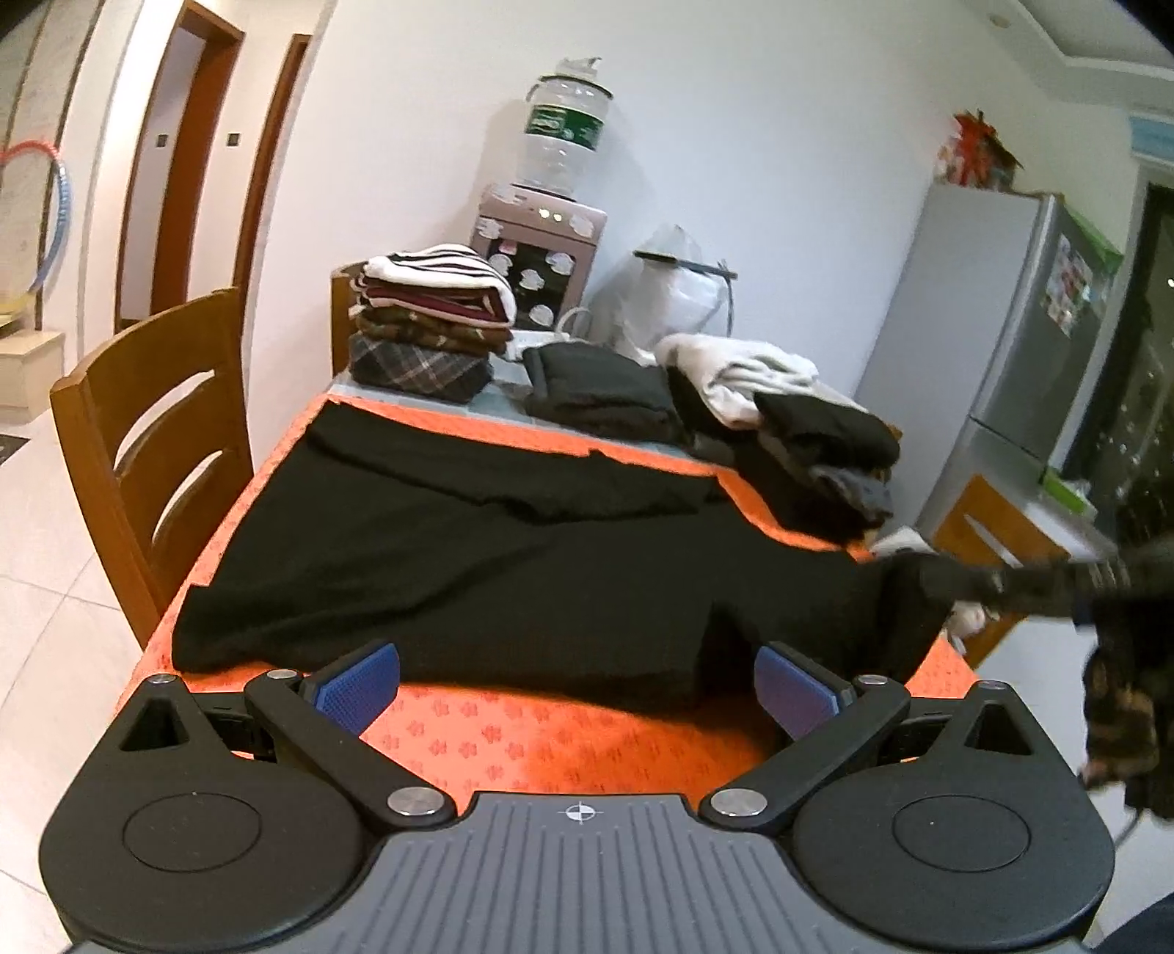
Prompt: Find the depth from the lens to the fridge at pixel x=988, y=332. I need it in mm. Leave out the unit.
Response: 1167

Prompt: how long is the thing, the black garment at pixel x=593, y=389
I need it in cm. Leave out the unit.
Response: 23.7

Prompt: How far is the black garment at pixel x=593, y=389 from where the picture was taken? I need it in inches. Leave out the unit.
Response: 31.0

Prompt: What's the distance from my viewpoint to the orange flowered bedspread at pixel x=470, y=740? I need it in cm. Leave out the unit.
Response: 29.8

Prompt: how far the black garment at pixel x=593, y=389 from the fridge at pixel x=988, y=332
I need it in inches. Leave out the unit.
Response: 48.5

